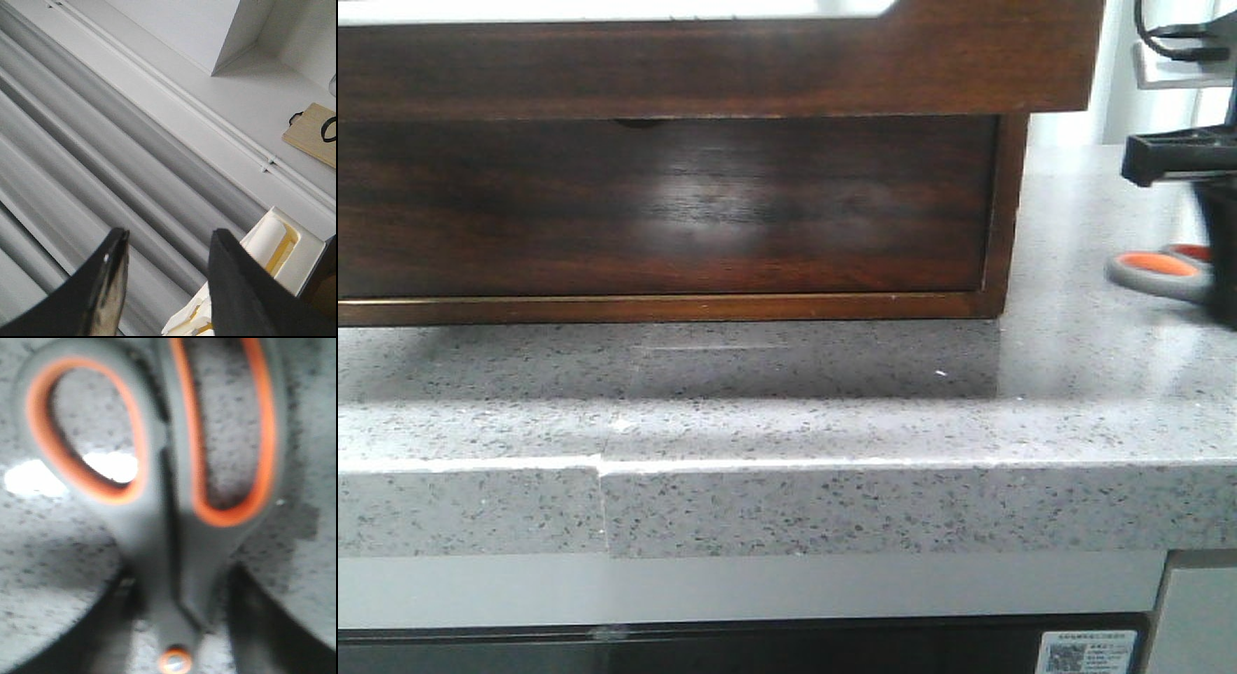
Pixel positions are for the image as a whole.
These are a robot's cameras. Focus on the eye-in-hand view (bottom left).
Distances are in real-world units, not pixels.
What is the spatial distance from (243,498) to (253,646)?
0.177 feet

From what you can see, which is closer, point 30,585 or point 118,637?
point 118,637

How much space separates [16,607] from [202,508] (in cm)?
7.9

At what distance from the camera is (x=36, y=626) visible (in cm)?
13.2

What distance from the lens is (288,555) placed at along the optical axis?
12.2 centimetres

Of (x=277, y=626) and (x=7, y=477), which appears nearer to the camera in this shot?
(x=277, y=626)

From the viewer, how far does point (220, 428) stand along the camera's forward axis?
10.8 cm

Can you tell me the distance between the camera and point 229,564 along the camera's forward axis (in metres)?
0.123

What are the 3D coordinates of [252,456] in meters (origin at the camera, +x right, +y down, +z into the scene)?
(0.027, -0.016, 0.110)

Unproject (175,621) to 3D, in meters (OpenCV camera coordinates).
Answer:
(0.003, 0.040, 0.121)

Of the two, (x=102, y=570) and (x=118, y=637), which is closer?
(x=118, y=637)

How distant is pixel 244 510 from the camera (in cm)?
10.6

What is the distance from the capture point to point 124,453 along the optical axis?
11.0 centimetres

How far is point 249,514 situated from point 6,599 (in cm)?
9.2

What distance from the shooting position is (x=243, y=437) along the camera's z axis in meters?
0.108

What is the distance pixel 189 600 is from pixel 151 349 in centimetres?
8.1

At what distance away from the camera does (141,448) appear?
0.332 feet

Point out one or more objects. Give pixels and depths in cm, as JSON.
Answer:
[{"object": "scissors", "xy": [164, 548], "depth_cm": 11.2}]
